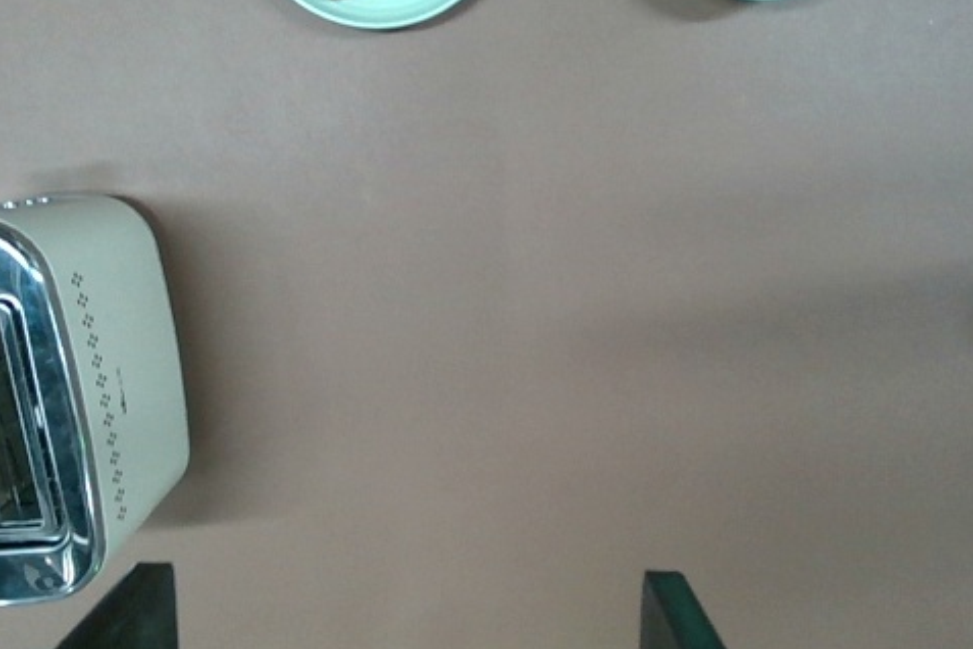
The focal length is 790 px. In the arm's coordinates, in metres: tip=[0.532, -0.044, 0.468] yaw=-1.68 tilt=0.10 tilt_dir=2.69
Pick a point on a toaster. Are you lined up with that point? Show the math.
Toaster: pixel (33, 307)
Going straight down, the gripper lands at: (466, 284)
Offset right in the picture ≈ -0.247 m
Offset up in the picture ≈ 0.017 m (measured in the arm's xy plane; from this camera angle, the point appears below the landing spot)
Picture right, in the arm's axes = (cos(yaw), sin(yaw)) = (cos(-1.68), sin(-1.68)) = (-0.109, -0.994)
Picture up, in the arm's axes = (-sin(yaw), cos(yaw)) = (0.994, -0.109)
Move = offset right × picture right + offset up × picture up = -0.247 × (-0.109, -0.994) + 0.017 × (0.994, -0.109) = (0.044, 0.244) m
New position = tip + move = (0.532, -0.044) + (0.044, 0.244) = (0.576, 0.200) m
Distance to move = √(0.044² + 0.244²) = 0.248 m
Lined up (within 0.02 m)? 0.248 ≥ 0.02, so no
